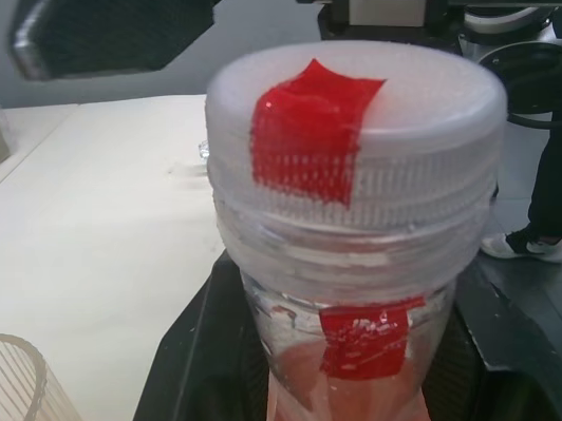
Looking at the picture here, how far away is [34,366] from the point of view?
149mm

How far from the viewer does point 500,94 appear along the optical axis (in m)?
0.059

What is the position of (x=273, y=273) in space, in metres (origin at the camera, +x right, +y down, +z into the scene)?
(-0.001, 0.008, 0.056)

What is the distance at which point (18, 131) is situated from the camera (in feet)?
1.843

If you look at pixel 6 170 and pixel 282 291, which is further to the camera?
pixel 6 170

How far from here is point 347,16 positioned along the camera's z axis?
10.7 cm

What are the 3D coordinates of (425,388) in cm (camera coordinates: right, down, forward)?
(2.4, 3.0, 7.0)

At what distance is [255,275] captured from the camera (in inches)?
2.31

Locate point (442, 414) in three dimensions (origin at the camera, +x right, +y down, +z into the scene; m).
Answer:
(0.025, 0.032, 0.064)

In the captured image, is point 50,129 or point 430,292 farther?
point 50,129

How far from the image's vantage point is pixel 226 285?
2.63 inches

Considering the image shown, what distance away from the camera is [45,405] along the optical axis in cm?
13.3

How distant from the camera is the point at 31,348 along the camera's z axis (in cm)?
15.5

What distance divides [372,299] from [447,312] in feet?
0.050

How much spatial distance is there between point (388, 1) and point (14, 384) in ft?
0.602

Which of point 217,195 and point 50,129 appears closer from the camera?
point 217,195

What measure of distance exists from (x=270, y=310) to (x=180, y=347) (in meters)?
0.014

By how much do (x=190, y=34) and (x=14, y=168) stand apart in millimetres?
481

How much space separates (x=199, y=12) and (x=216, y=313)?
0.058 metres

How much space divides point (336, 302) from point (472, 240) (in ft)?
0.068

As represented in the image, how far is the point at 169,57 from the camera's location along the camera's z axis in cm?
7.6
